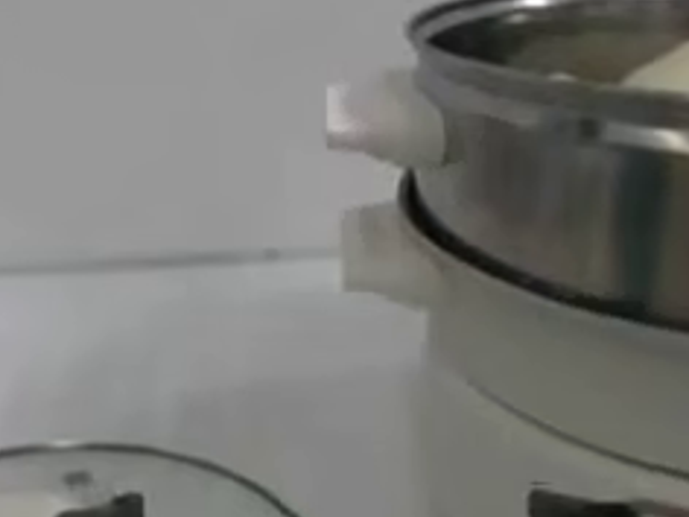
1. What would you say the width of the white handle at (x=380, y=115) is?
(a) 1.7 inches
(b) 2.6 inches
a
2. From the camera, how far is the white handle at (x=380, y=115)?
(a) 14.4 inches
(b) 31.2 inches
a
